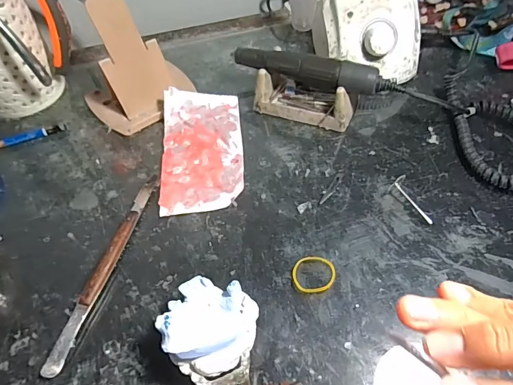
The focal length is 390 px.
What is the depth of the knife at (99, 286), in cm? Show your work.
Opposite edges: (155, 175), (46, 379)
Real span across the line of sight ~ 17.9 cm
Span in pixels = sqrt((155 - 46)**2 + (379 - 175)**2) = 231 px
Depth = focal length * real span / span in pixels = 390 * 17.9 / 231 = 30.2 cm
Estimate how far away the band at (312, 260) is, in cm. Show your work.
Opposite edges: (291, 275), (336, 275)
Real span across the line of sight ~ 3.6 cm
Span in pixels = 336 - 291 = 45 px
Depth = focal length * real span / span in pixels = 390 * 3.6 / 45 = 31.2 cm
